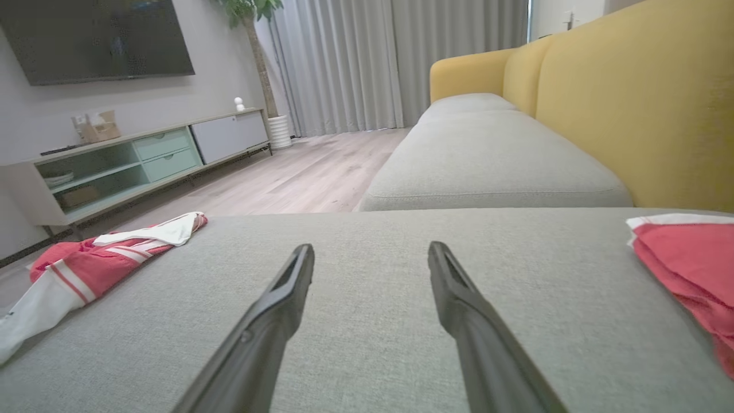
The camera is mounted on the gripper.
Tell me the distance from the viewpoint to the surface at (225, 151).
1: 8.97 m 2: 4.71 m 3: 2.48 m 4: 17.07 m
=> 3
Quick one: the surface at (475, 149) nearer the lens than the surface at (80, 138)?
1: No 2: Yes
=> 2
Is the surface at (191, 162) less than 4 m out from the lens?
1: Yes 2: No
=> 1
